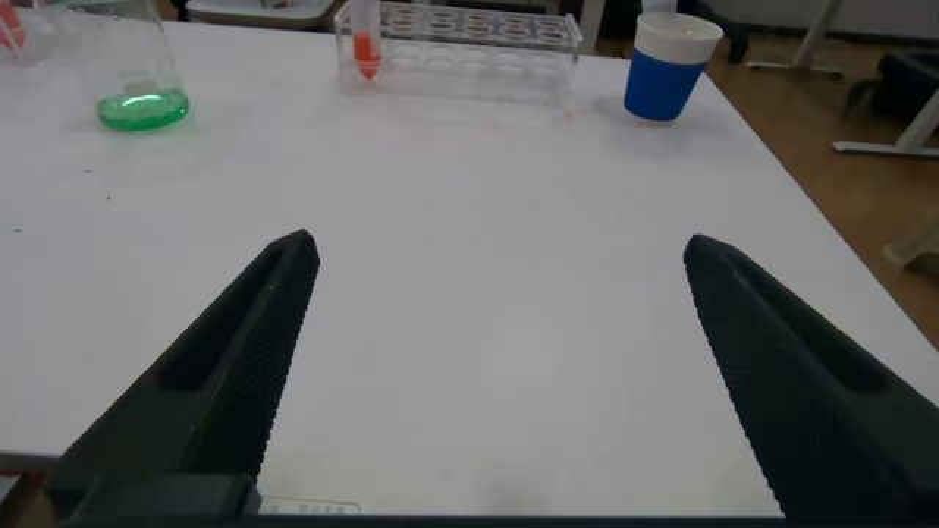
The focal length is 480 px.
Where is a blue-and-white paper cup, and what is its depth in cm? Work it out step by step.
Location: (677, 37)
Edge pixels: (632, 61), (700, 72)
Span in pixels = sqrt((700 - 632)^2 + (72 - 61)^2) = 69 px
Physical span: about 6.3 cm
Depth = focal length * physical span / span in pixels = 480 * 6.3 / 69 = 43.8 cm
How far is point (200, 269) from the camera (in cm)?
30.4
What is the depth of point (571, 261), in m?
0.34
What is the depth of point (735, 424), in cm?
25.3
